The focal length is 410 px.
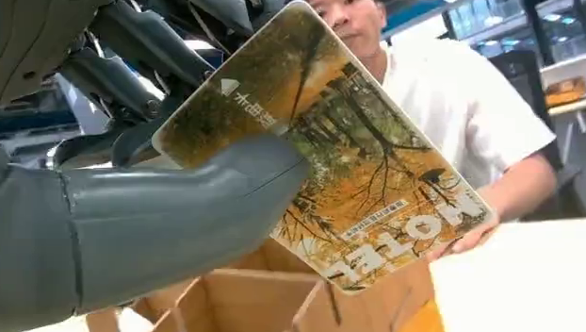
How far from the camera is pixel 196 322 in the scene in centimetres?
23.1

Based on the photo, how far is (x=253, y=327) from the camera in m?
0.219

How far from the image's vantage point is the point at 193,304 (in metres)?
0.232

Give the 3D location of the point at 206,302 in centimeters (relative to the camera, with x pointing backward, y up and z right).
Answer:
(-23.7, -7.9, -5.0)

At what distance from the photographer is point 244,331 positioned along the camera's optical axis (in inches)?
8.96

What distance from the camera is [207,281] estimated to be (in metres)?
0.240

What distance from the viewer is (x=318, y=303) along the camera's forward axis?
0.531 feet

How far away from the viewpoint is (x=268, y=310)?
20.6 cm

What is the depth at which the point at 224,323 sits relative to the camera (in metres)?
0.240

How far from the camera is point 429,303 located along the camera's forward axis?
210mm
